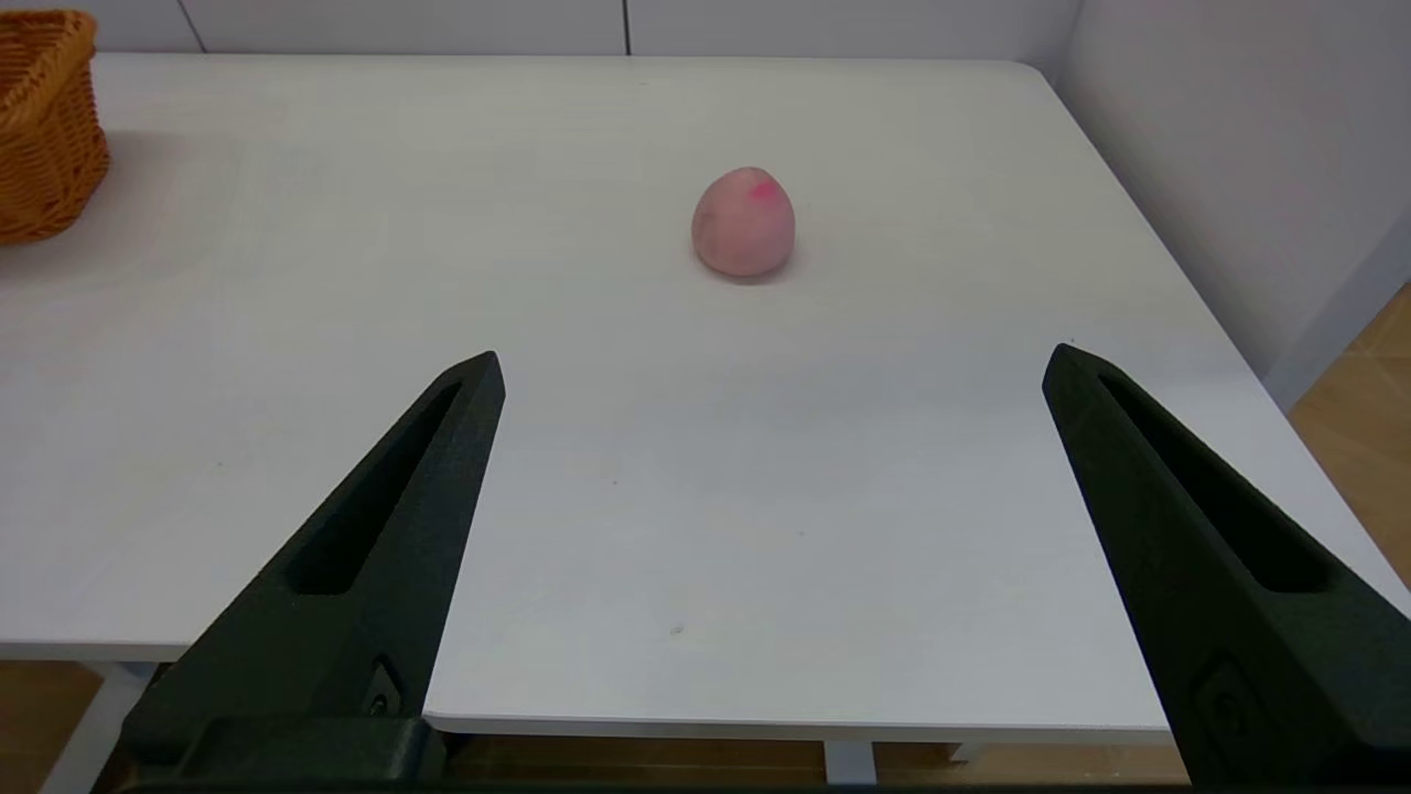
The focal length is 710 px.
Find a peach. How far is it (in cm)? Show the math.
Location: (742, 221)
Opposite edges: (743, 168), (743, 281)
Size in pixels = 281 − 168 = 113 px
Physical size ≈ 6.5 cm
Depth = focal length × physical size / size in pixels = 710 × 6.5 / 113 = 40.8 cm
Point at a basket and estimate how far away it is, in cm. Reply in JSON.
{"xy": [45, 122], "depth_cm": 43.3}
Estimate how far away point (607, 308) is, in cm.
39.3
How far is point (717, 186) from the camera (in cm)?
40.8
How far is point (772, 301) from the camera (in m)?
0.392
